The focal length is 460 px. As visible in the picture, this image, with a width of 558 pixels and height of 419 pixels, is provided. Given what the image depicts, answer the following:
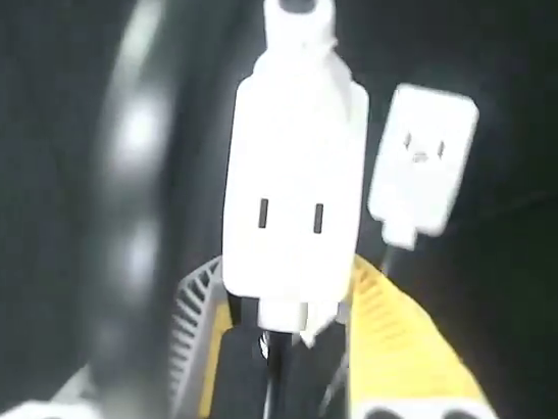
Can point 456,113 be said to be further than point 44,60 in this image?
No

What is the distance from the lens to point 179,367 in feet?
0.294

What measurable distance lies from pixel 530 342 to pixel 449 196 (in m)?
0.066

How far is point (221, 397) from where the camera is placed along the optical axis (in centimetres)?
19.9

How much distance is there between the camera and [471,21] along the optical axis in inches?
7.17

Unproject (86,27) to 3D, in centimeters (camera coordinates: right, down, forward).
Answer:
(-8.8, -8.3, 21.0)

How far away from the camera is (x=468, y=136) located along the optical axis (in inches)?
6.49

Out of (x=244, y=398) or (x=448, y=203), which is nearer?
(x=448, y=203)

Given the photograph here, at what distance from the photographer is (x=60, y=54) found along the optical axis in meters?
0.212

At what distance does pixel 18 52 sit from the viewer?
21.5cm

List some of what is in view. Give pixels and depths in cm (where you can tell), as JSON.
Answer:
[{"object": "smaller three-hole block", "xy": [421, 165], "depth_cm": 16.7}, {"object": "two-slot block", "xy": [292, 198]}]

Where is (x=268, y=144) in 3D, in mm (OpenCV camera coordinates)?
(-2, -13, 93)

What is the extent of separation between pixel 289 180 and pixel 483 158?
0.387ft

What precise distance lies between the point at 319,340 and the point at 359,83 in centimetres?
10.7

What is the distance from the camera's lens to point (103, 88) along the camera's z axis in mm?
208

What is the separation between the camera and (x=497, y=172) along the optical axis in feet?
0.593

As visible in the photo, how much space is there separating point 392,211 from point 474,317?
0.179 feet

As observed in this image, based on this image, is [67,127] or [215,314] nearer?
[215,314]
